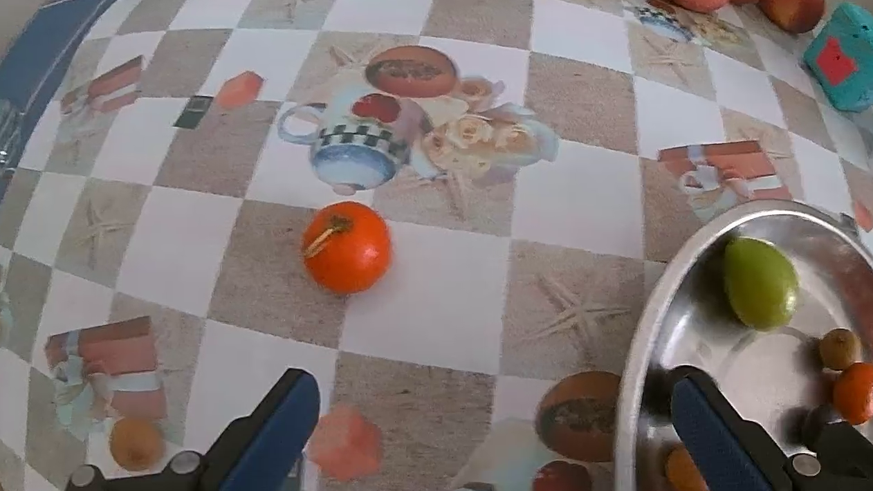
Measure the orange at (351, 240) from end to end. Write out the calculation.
Real span ≈ 3.6 cm
Endpoints: (321, 286), (372, 210)
Apparent span = sqrt((372 - 321)^2 + (286 - 210)^2) = 92 px
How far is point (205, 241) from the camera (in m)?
0.174
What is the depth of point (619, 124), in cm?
22.9
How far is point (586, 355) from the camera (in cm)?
17.9
